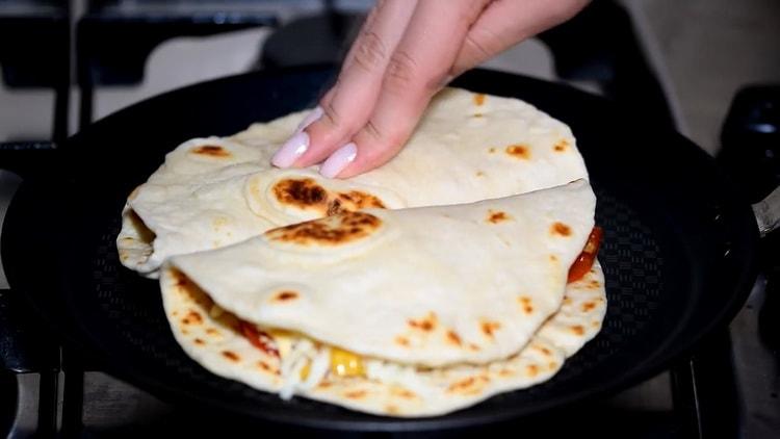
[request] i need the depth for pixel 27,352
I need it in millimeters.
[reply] Roughly 629 millimetres from the viewpoint.
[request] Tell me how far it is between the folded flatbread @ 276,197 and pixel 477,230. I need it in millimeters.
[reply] About 87 millimetres.
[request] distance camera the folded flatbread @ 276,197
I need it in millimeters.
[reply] 651 millimetres.
